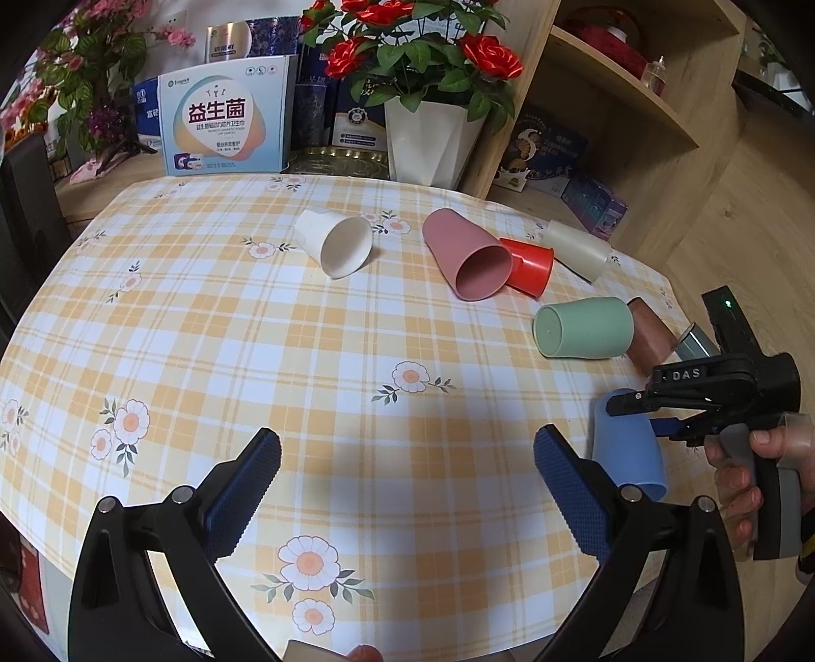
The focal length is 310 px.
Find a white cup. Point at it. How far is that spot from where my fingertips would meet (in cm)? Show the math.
Where the fingertips would meet: pixel (405, 420), depth ≈ 13.1 cm
White cup: pixel (336, 244), depth ≈ 29.5 cm
Forward = object depth - fingertip depth = 29.5 - 13.1 = 16.4 cm
Right of the fingertips ≈ -6.7 cm
Down from the fingertips ≈ -12.8 cm
Total distance = √(forward² + right² + down²) = √(16.4² + (-6.7)² + (-12.8)²) = 21.9 cm
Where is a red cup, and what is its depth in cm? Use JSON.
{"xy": [530, 264], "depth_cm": 32.7}
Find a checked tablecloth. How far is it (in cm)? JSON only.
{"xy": [204, 325], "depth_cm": 23.9}
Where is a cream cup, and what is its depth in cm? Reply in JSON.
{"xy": [578, 249], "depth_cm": 40.2}
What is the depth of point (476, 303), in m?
0.33
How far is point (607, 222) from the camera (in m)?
0.61
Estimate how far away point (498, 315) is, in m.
0.33
